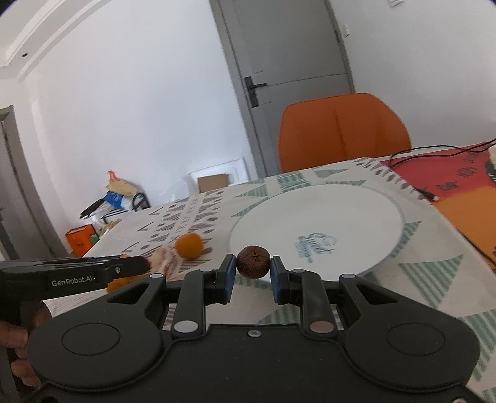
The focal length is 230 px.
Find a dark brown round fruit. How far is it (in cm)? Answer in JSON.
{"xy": [253, 261], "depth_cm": 12.7}
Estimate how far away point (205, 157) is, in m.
1.75
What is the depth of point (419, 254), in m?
0.20
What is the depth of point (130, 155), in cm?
174.9
